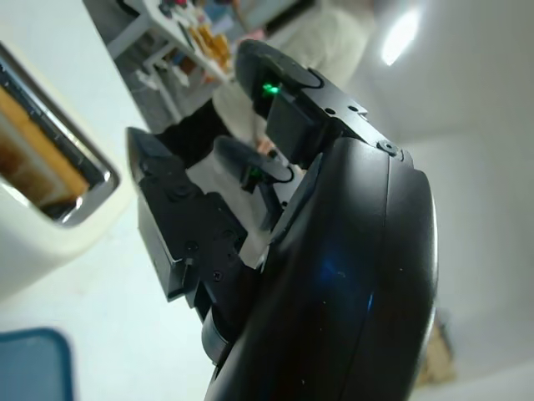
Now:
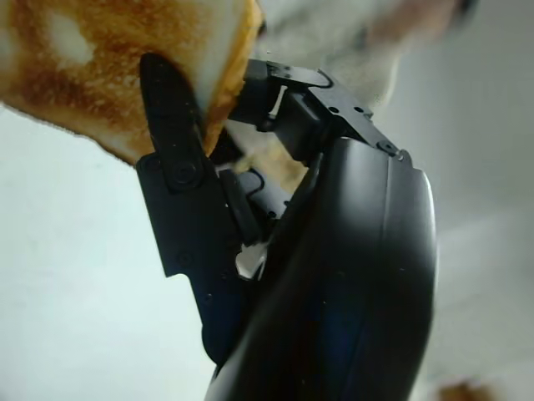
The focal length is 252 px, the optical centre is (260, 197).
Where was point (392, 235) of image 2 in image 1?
on the gripper
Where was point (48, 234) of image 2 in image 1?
[138, 264]
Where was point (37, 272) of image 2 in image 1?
[125, 288]
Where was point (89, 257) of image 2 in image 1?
[157, 289]
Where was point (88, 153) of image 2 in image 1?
hidden
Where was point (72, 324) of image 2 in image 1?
[136, 334]
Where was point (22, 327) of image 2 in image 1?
[108, 323]
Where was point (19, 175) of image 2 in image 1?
[131, 222]
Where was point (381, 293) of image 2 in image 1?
on the gripper
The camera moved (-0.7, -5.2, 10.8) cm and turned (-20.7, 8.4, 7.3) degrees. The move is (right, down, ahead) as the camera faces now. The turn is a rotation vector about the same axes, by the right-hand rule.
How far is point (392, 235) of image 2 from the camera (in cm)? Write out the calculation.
In image 1: it moves with the camera, so can't triangulate
Depth by eye ≈ 6.2 cm
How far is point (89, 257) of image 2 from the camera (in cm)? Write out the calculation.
In image 1: (157, 289)
Lens distortion: small
Corrected for the turn = (157, 289) rotated by (20.7, -8.4, -7.3) degrees = (127, 211)
Disparity in y = 211 - 257 = -46 px
Pixels from centre = 211 - 197 = 14 px
Depth = (focal length × move down - pixels from centre × move ahead) / disparity = (252 × (-5.2) - 14 × 10.8) / (-46) = (-1310.4 - 151.2) / (-46) = -1461.6 / (-46) = 31.8 cm
